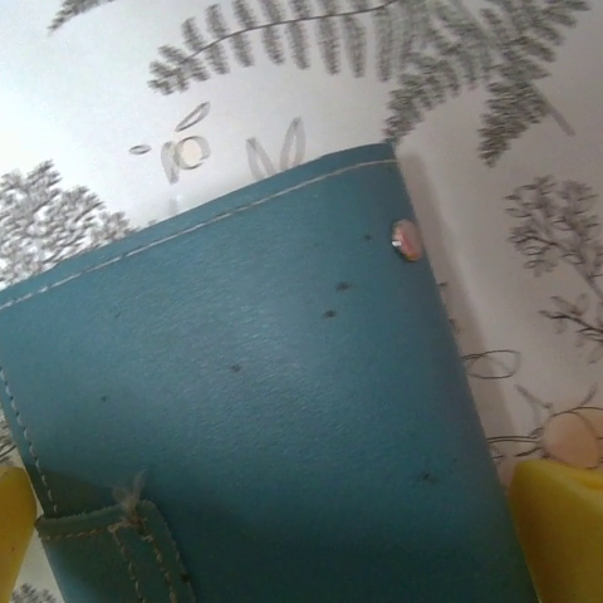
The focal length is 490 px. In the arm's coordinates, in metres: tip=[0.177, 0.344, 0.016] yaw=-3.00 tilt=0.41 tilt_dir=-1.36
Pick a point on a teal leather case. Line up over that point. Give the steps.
Teal leather case: pixel (261, 402)
Going straight down, the gripper lands at: (271, 488)
Error right in the image ≈ -0.001 m
Error up in the image ≈ 0.019 m
Image right, in the arm's axes = (cos(yaw), sin(yaw)) = (cos(-3.00), sin(-3.00)) = (-0.990, -0.141)
Image up, in the arm's axes = (-sin(yaw), cos(yaw)) = (0.141, -0.990)
Move = error right · image right + error up · image up = -0.001 · (-0.990, -0.141) + 0.019 · (0.141, -0.990) = (0.004, -0.019) m
Target = tip + move = (0.177, 0.344) + (0.004, -0.019) = (0.181, 0.325) m
Distance to move = √(0.004² + (-0.019)²) = 0.019 m
Lined up already (within 0.02 m)? 0.019 < 0.02, so yes
